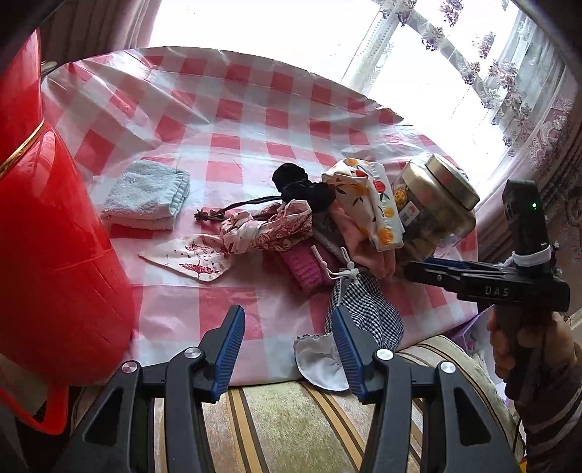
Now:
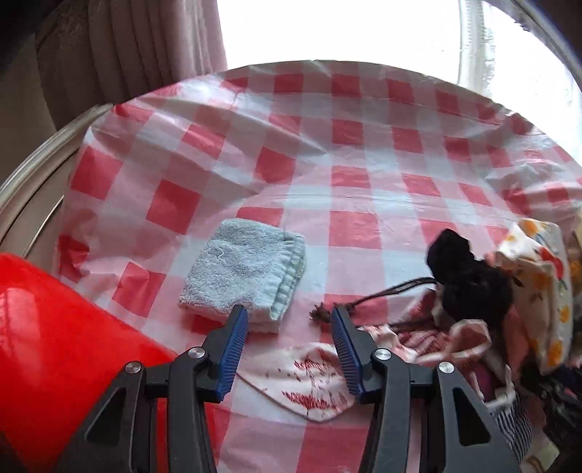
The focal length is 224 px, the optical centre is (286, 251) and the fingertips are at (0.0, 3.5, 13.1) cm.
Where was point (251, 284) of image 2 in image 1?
[155, 195]
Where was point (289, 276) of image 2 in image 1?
[179, 193]
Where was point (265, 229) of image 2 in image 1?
[163, 166]
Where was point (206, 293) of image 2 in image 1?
[124, 202]
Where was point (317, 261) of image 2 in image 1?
[197, 189]
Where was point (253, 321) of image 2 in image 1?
[156, 218]
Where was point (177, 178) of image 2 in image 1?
[101, 129]
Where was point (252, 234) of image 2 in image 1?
[155, 168]
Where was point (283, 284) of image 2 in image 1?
[176, 197]
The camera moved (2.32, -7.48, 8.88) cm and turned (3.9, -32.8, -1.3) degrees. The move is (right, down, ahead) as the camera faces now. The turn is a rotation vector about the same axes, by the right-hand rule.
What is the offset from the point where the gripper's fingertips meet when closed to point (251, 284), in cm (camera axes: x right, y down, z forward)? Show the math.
In image 1: (155, 195)
Lens distortion: too large to triangulate
Depth ≈ 17.5 cm
Right of the camera = (x − centre x) × depth ÷ focal length = (251 − 286) × 17.5 ÷ 224 = -2.7 cm
Down from the camera = (y − centre y) × depth ÷ focal length = (284 − 251) × 17.5 ÷ 224 = 2.6 cm
Offset = (right, down, depth) − fingertips = (-2.7, 2.6, 17.5) − (0.0, 3.5, 13.1) = (-2.7, -0.9, 4.4) cm
Between the fingers? no
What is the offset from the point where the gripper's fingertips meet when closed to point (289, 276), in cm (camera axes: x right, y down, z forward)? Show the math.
In image 1: (179, 193)
Lens distortion: too large to triangulate
Depth ≈ 19.1 cm
Right of the camera = (x − centre x) × depth ÷ focal length = (289 − 286) × 19.1 ÷ 224 = 0.3 cm
Down from the camera = (y − centre y) × depth ÷ focal length = (276 − 251) × 19.1 ÷ 224 = 2.1 cm
Offset = (right, down, depth) − fingertips = (0.3, 2.1, 19.1) − (0.0, 3.5, 13.1) = (0.3, -1.4, 6.0) cm
Between the fingers? no
